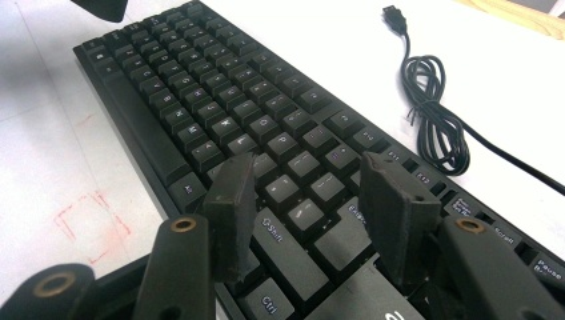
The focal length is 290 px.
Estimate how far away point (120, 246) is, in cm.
15.6
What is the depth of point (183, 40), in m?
0.243
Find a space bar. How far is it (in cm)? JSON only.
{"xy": [169, 164], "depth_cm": 16.4}
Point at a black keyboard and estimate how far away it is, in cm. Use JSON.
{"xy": [208, 100], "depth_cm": 19.7}
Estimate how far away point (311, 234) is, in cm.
13.8
